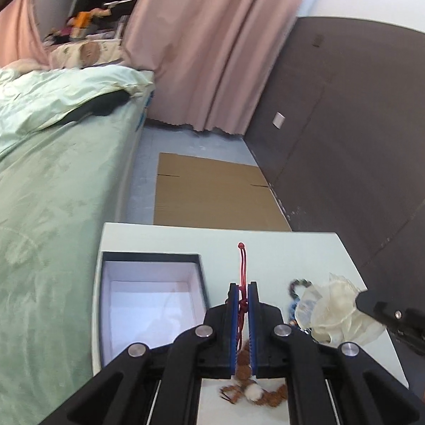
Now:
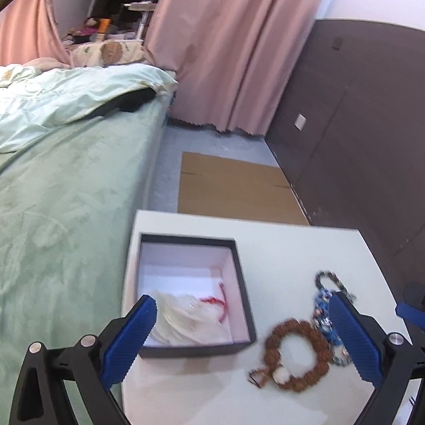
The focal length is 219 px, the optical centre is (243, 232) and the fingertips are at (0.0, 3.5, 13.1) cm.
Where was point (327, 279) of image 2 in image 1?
[302, 288]
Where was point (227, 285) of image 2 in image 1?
[194, 299]
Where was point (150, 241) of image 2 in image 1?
[113, 259]
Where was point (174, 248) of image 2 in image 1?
[139, 264]
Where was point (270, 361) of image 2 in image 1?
[242, 377]
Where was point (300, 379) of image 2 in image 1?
[274, 394]
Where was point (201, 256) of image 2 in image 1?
[167, 271]
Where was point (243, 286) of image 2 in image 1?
[207, 301]
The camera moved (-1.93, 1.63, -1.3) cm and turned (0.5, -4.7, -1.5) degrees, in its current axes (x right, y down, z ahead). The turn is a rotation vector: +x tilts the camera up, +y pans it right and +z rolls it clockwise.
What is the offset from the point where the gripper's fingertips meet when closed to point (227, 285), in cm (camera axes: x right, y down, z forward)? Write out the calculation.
In image 1: (194, 299)
Lens distortion: too large to triangulate
Estimated depth ≈ 25.1 cm
Right of the camera = (x − centre x) × depth / focal length = (227 − 243) × 25.1 / 219 = -1.8 cm
Down from the camera = (y − centre y) × depth / focal length = (285 − 232) × 25.1 / 219 = 6.1 cm
Offset = (right, down, depth) − fingertips = (-1.8, 6.1, 25.1) − (0.0, 3.5, 13.1) = (-1.8, 2.6, 12.0) cm
Between the fingers? no
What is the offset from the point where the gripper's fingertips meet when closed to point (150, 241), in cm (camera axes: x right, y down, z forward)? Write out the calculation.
In image 1: (113, 259)
Lens distortion: too large to triangulate
Estimated depth ≈ 21.9 cm
Right of the camera ≈ -9.9 cm
Down from the camera ≈ 0.9 cm
Offset = (right, down, depth) − fingertips = (-9.9, 0.9, 21.9) − (0.0, 3.5, 13.1) = (-9.9, -2.6, 8.8) cm
Between the fingers? no
